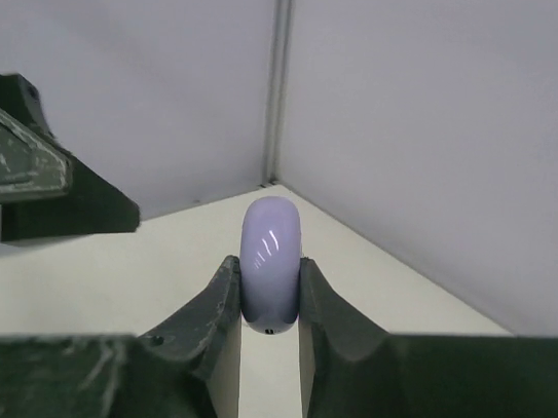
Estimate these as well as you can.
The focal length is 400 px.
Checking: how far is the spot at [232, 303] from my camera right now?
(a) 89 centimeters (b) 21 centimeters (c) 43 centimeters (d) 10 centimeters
d
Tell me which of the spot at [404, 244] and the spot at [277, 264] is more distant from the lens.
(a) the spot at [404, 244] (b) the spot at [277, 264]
a
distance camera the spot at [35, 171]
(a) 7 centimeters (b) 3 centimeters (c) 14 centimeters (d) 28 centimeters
c
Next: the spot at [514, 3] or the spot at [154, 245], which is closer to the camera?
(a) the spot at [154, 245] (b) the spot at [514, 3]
b
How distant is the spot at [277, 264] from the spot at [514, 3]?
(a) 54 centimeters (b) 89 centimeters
a
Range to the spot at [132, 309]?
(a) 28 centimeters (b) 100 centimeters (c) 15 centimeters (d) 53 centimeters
d
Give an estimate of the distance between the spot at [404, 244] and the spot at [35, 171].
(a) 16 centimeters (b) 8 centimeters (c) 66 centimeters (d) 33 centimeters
c
